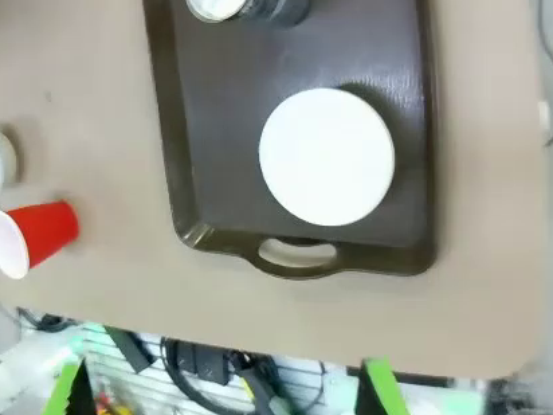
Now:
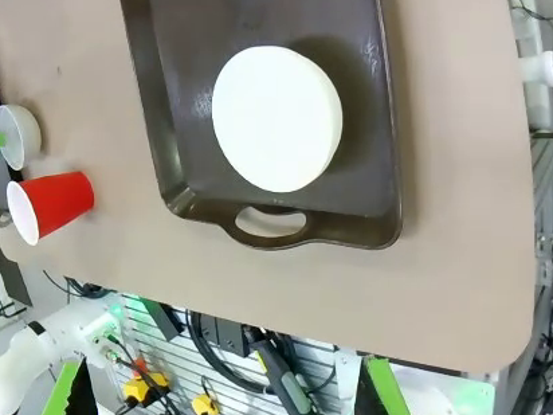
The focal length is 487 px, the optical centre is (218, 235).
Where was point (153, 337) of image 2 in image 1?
[118, 370]
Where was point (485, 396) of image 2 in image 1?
[470, 404]
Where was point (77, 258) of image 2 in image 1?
[53, 290]
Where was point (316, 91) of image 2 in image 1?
[376, 133]
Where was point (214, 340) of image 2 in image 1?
[190, 370]
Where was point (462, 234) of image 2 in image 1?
[487, 259]
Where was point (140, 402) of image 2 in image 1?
out of view
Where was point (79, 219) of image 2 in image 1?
[62, 250]
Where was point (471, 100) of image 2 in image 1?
[503, 145]
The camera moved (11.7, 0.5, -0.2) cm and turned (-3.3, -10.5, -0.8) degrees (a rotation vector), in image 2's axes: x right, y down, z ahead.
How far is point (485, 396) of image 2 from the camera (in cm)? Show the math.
In image 1: (470, 404)
Lens distortion: too large to triangulate
Depth: about 51.9 cm
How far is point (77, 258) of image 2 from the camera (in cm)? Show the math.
In image 1: (53, 290)
Lens distortion: too large to triangulate
Depth: about 85.4 cm
